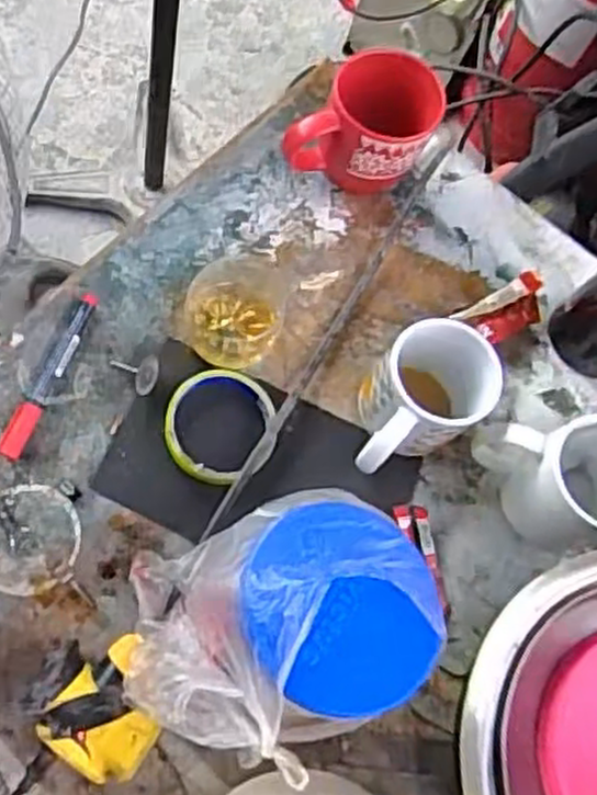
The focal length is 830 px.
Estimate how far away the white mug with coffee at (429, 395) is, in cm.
62.7
